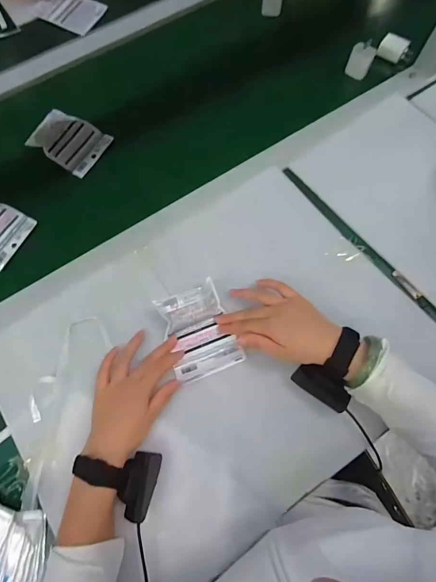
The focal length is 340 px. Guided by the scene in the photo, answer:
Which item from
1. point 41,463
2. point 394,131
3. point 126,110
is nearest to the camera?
point 41,463

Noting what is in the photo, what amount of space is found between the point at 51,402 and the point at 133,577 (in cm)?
22.2

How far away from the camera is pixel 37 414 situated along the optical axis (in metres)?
0.449

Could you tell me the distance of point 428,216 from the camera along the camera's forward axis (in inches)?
21.52

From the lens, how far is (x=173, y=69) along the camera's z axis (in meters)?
0.740

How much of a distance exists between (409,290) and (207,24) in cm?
67.4

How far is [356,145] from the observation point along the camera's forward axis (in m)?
0.590

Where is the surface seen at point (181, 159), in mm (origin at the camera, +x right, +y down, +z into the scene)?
(-88, -319, 804)

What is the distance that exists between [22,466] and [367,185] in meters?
0.677

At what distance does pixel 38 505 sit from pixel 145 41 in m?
0.863

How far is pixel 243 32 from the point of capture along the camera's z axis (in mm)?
706

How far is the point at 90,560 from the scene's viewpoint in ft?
1.236

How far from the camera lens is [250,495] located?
0.457 metres

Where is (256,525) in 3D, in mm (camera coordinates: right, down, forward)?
(48, 296, 446)

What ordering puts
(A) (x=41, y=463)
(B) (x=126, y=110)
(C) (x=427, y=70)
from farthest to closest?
(B) (x=126, y=110) → (C) (x=427, y=70) → (A) (x=41, y=463)

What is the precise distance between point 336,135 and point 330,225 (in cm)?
19.3

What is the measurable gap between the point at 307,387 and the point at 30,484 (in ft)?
1.202

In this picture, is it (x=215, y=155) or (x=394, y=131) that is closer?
(x=394, y=131)

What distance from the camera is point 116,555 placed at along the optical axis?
0.398 meters

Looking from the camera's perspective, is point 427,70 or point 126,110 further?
point 126,110

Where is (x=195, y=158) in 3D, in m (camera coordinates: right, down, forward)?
(-0.055, -0.321, 0.805)

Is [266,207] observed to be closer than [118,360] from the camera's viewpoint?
No

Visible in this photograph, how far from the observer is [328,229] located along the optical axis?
0.538 meters
